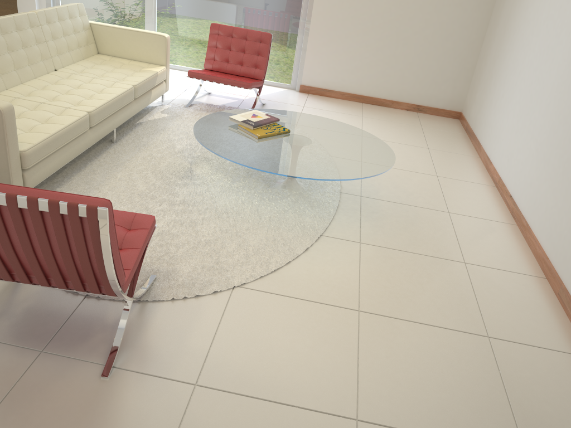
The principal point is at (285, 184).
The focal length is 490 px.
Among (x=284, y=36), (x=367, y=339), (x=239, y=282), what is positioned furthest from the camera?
(x=284, y=36)

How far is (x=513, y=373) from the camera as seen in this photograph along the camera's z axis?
2.43 m

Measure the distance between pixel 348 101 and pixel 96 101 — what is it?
3.42m

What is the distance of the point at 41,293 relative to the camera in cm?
248

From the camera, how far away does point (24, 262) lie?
6.66 feet

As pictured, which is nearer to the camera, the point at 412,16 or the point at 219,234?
the point at 219,234

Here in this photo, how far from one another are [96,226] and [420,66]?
509 cm

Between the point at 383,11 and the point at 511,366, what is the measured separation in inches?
177

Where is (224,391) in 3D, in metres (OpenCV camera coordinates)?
(-0.26, 0.88, 2.11)

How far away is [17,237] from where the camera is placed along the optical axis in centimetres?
192

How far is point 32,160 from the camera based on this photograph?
9.79 ft

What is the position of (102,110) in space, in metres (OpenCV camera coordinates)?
(-1.39, -0.57, 3.76)

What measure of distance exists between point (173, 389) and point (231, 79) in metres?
3.51

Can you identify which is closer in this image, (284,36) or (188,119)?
(188,119)

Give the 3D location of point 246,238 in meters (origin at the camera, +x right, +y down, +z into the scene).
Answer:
(-0.25, 0.34, 3.17)

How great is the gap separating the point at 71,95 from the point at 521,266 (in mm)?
3522

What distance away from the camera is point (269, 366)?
2261mm

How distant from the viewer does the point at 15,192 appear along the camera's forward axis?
5.86 ft

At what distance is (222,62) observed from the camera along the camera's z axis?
5.45 metres

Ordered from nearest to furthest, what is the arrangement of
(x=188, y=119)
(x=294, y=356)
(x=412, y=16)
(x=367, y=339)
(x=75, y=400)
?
(x=75, y=400) → (x=294, y=356) → (x=367, y=339) → (x=188, y=119) → (x=412, y=16)

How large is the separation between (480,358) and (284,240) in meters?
1.32

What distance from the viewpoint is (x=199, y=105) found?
5392mm

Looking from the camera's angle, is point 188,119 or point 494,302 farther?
point 188,119
